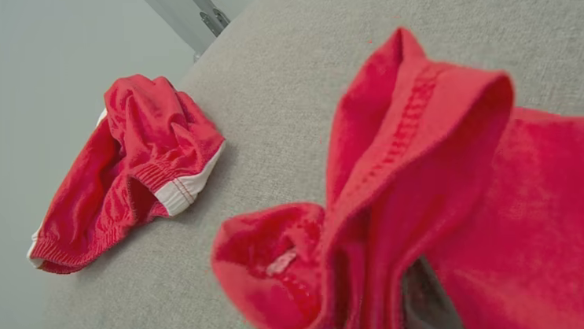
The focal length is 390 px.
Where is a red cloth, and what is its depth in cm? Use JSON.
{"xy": [135, 179], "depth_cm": 25.8}
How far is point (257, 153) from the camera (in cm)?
25.6
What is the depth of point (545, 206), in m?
0.117
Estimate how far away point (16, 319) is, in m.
0.741
